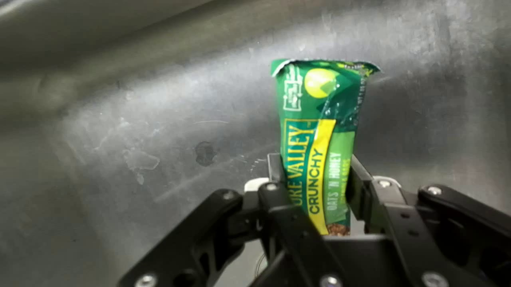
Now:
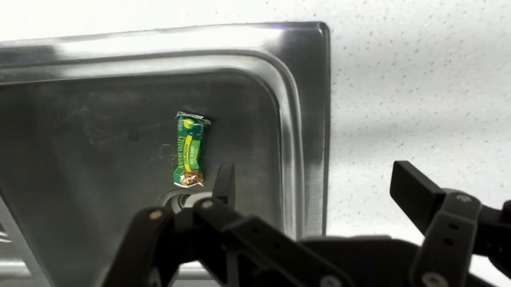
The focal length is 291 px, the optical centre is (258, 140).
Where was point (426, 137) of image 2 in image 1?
out of view
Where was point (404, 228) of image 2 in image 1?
out of view
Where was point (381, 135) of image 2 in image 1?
out of view
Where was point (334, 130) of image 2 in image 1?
out of view
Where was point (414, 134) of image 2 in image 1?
out of view
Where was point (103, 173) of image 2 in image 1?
[166, 232]
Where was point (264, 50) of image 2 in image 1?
out of view
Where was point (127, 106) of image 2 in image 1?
[189, 103]
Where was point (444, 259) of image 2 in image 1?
on the gripper
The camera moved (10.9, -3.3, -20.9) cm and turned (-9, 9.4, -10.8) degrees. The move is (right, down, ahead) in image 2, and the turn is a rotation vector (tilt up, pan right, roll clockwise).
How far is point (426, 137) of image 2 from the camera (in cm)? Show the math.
Match in image 1: out of view, so can't triangulate
Estimated depth ≈ 29.5 cm
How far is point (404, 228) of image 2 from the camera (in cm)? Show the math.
Match in image 1: out of view, so can't triangulate
Estimated depth ≈ 34.8 cm
